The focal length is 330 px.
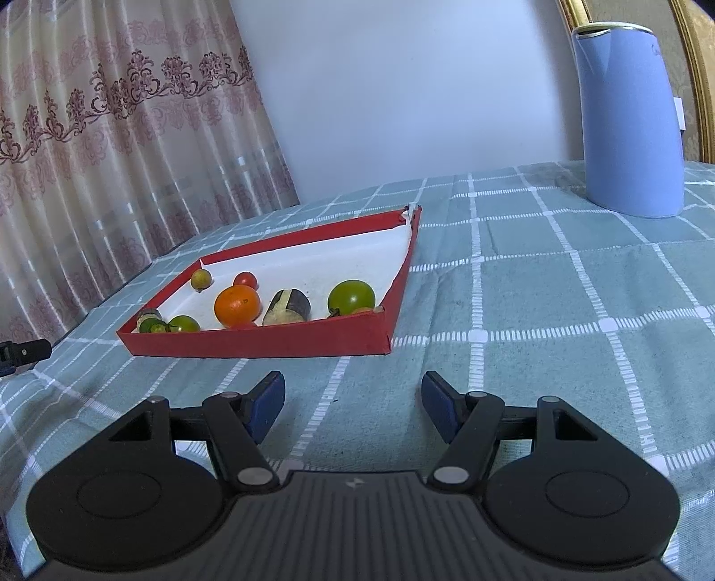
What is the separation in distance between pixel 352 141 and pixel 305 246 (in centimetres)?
92.4

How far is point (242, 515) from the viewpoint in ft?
0.151

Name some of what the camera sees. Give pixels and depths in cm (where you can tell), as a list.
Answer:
- small red tomato (245, 279)
- orange (237, 305): 29.4 cm
- big green tomato (351, 296): 24.0 cm
- red tray (268, 344): 24.1 cm
- tall blue container (630, 121)
- yellow fruit (201, 278): 41.8 cm

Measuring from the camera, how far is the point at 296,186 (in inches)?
55.85

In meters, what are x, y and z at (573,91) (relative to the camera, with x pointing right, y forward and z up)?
(0.625, 0.662, 0.592)

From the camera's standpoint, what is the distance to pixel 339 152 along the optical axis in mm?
1213

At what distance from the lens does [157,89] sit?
858mm

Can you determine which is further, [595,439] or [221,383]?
[221,383]

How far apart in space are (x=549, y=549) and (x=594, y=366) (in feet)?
0.511

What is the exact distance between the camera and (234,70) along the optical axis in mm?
1156

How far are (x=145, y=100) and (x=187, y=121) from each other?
0.644ft

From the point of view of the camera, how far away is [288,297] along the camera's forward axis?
258 millimetres

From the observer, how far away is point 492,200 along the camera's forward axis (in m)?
0.413

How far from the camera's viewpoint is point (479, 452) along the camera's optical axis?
6.2cm

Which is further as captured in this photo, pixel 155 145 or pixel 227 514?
pixel 155 145

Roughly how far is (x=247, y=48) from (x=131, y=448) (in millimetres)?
1597

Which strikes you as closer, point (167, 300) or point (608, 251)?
point (608, 251)

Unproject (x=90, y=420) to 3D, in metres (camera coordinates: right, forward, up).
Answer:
(-0.258, 0.237, -0.119)
